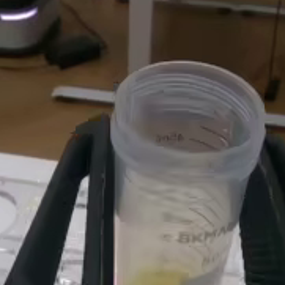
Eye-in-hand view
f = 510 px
Query: Please tell me the depth of the surface at [37, 66] as seen from the camera. [m]
Result: 1.91
Query: Please tell me the depth of the surface at [104, 34] as seen from the camera. [m]
Result: 2.17
Query: Please tell me the depth of the surface at [271, 107] as seen from the camera. [m]
Result: 1.74
Query: Please tell me the depth of the surface at [164, 22] as seen from the camera. [m]
Result: 2.29
